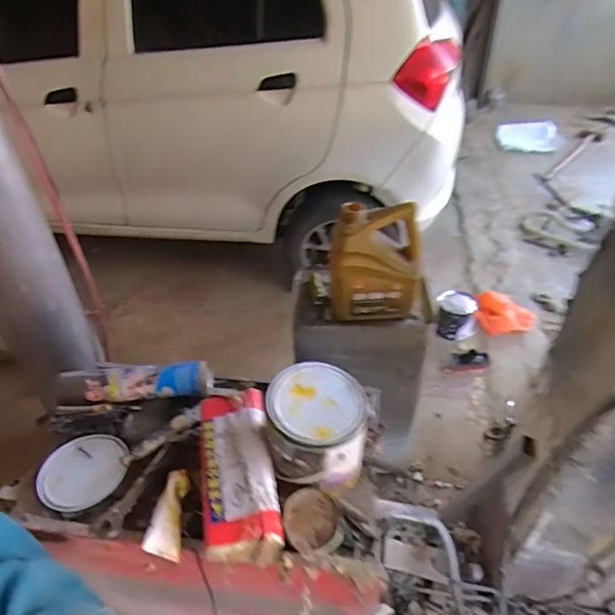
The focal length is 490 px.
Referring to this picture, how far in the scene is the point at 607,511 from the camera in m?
0.97

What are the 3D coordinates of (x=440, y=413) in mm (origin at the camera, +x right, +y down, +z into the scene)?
(487, 387, 1794)

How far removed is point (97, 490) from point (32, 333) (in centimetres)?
79.9

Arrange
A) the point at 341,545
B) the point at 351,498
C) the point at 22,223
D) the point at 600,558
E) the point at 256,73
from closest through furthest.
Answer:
the point at 341,545
the point at 351,498
the point at 600,558
the point at 22,223
the point at 256,73

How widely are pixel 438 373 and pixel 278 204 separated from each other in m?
0.95

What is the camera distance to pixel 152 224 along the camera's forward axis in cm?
218.1

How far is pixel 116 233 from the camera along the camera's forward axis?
2.25 metres

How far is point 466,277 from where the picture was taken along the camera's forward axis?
2397 millimetres

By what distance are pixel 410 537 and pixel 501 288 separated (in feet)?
4.25

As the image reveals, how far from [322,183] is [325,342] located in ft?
3.13

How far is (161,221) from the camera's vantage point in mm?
2172

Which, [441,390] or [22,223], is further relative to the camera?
[441,390]

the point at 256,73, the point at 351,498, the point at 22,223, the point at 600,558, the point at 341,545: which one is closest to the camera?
the point at 341,545

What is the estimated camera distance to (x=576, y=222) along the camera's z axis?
259.0cm

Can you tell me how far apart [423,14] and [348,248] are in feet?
3.37

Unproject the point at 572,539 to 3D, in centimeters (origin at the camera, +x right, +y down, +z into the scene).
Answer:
(56.8, 49.7, 105.2)

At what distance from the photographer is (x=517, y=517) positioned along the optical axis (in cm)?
109.0

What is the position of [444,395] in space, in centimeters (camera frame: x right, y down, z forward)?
(53.3, 34.2, 191.3)

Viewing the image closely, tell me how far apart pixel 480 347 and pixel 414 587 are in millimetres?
968

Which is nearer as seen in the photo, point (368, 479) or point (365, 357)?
point (368, 479)

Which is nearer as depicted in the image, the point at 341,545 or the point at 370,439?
the point at 341,545

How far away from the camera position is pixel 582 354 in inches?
34.04

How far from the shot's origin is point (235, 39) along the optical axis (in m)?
1.77
